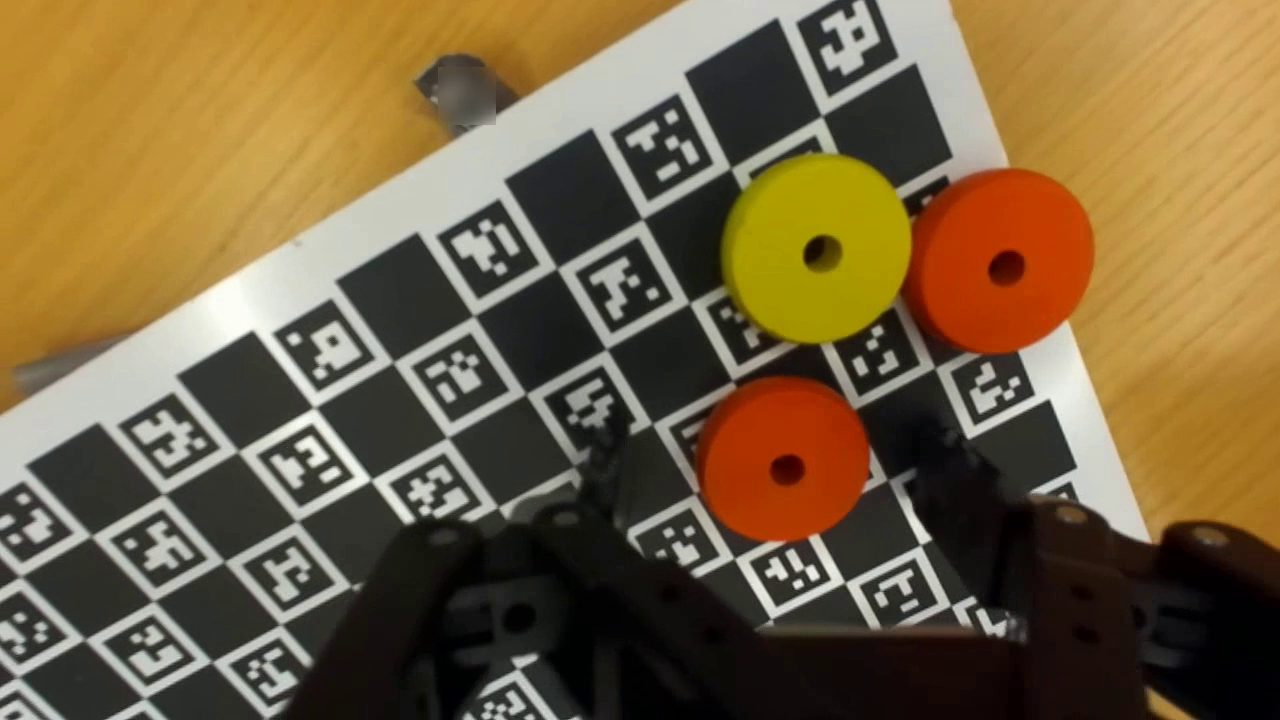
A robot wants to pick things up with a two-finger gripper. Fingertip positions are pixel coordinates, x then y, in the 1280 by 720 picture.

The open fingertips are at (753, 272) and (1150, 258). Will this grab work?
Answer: No

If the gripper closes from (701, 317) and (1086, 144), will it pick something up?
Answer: Yes

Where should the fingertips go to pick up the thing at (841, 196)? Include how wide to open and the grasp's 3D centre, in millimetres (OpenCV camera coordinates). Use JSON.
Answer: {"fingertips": [[686, 268], [1096, 281]], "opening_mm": 87, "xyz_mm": [52, -19, 151]}

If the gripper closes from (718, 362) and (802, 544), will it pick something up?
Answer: Yes

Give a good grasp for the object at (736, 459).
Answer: [[658, 510], [897, 388]]

